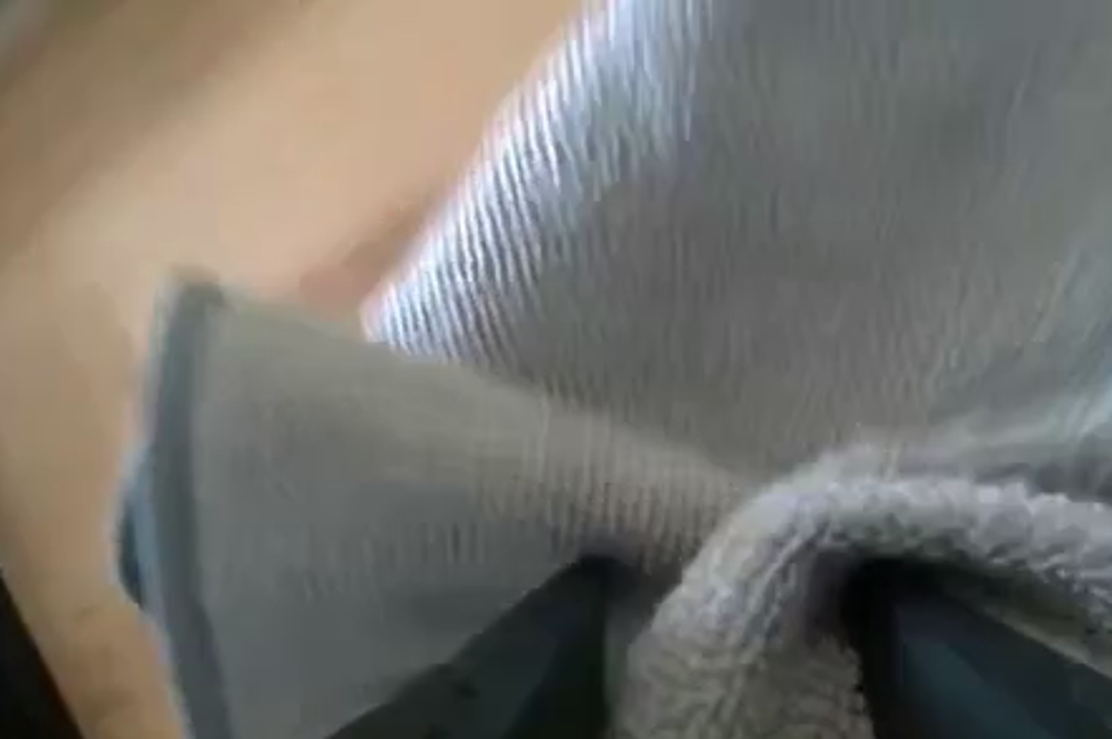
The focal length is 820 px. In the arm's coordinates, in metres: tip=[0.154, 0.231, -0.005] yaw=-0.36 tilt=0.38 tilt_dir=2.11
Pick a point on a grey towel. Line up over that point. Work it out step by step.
Grey towel: at (1022, 247)
Spot straight below the gripper: (742, 601)
Offset right in the image: about 0.033 m
Offset up in the image: about 0.045 m
Image right, in the arm's axes = (cos(yaw), sin(yaw)) = (cos(-0.36), sin(-0.36)) = (0.936, -0.352)
Image up, in the arm's axes = (-sin(yaw), cos(yaw)) = (0.352, 0.936)
Move = offset right * image right + offset up * image up = 0.033 * (0.936, -0.352) + 0.045 * (0.352, 0.936) = (0.047, 0.031) m
New position = tip + move = (0.154, 0.231) + (0.047, 0.031) = (0.201, 0.262) m
Length of the move = sqrt(0.047^2 + 0.031^2) = 0.056 m
Lined up before moving (within 0.02 m)? 0.056 >= 0.02, so no
